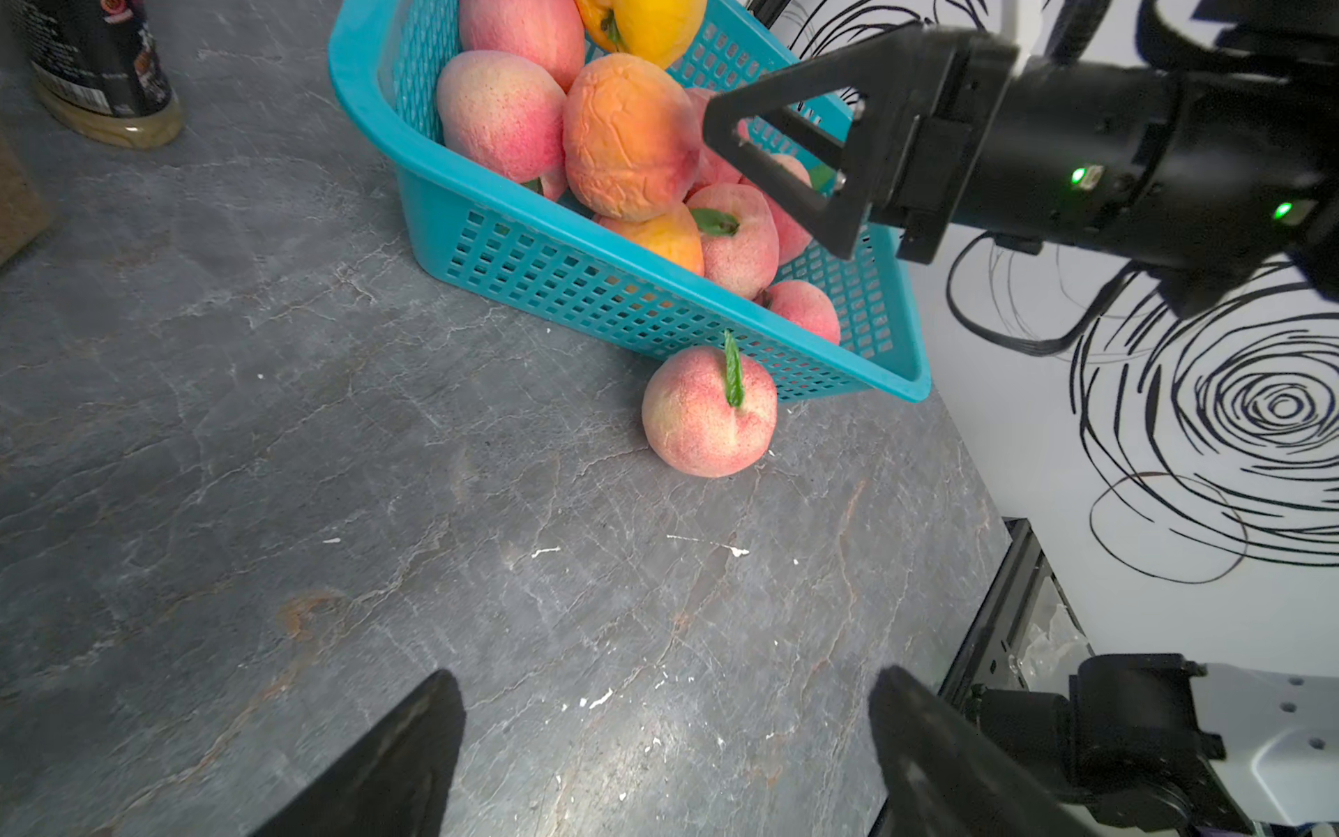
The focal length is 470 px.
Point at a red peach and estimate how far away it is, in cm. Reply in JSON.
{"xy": [708, 437], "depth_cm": 25.2}
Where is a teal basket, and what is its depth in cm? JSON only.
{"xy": [495, 239], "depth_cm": 20.7}
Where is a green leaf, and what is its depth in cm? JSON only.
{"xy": [732, 347], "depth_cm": 25.8}
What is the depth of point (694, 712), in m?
0.26
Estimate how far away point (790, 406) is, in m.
0.40
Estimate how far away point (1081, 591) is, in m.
0.58
